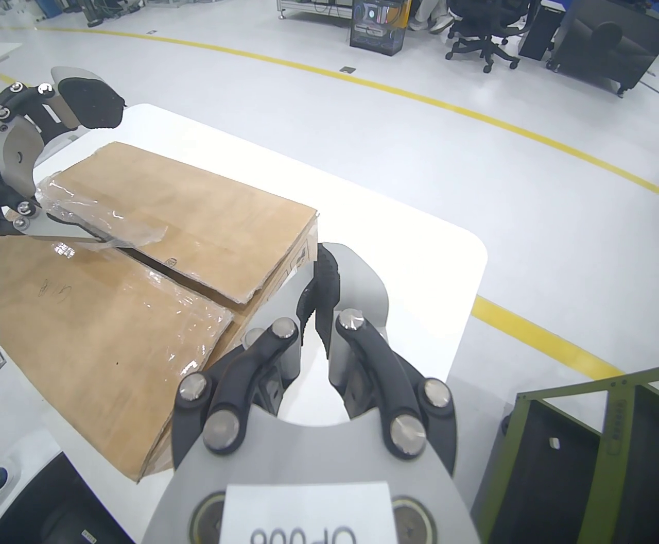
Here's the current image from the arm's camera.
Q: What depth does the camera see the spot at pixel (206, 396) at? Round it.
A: 7 cm
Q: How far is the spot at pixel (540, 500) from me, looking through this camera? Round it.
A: 59 cm
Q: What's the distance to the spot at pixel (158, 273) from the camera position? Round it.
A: 21 cm
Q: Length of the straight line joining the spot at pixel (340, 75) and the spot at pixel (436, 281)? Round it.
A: 230 cm
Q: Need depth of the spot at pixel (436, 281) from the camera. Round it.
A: 37 cm
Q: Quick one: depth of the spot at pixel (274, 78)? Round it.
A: 202 cm
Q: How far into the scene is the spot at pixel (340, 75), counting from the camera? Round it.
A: 200 cm
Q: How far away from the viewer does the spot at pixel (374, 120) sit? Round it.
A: 166 cm
